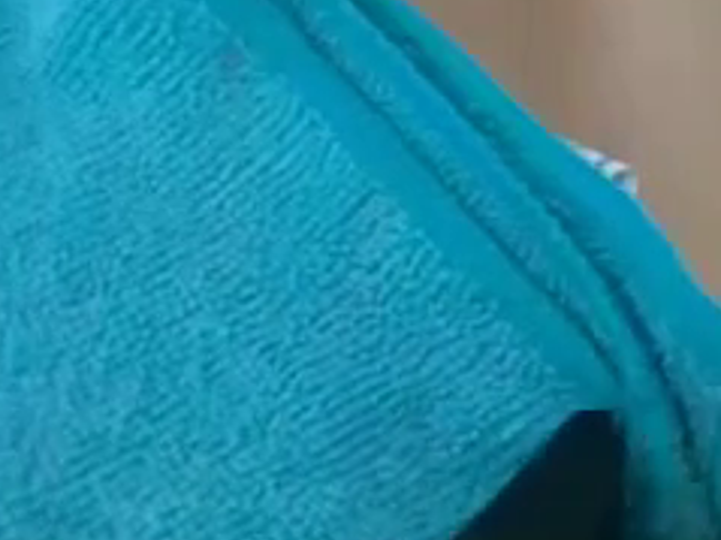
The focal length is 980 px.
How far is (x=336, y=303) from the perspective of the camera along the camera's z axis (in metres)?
0.119

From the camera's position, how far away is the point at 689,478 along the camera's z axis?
95 millimetres

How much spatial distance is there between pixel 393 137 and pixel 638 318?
39 mm

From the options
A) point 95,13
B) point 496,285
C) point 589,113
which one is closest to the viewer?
point 496,285

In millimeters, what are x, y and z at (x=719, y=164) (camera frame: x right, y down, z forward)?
(60, -18, 157)

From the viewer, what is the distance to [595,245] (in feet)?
0.355

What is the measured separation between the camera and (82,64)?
0.143 meters

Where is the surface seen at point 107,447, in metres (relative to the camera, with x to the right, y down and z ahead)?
(-0.028, 0.021, 0.123)

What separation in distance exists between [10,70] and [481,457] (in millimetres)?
87

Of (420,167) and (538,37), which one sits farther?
(538,37)

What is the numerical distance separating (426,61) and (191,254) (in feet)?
0.125

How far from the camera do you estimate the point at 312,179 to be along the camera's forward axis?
4.96 inches

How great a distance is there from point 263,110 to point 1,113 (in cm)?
3.8

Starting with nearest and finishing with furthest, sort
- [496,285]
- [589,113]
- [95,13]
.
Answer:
[496,285]
[95,13]
[589,113]

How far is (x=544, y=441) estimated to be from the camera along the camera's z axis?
10.4 centimetres

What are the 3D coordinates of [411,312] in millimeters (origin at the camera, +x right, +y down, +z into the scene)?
(6, 5, 115)

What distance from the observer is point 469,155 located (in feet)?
0.389

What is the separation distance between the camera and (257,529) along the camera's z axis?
113 millimetres

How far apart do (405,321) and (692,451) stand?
0.036 meters

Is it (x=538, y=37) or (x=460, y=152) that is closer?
(x=460, y=152)

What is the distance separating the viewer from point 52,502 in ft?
0.398

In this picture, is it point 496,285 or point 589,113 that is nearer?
point 496,285
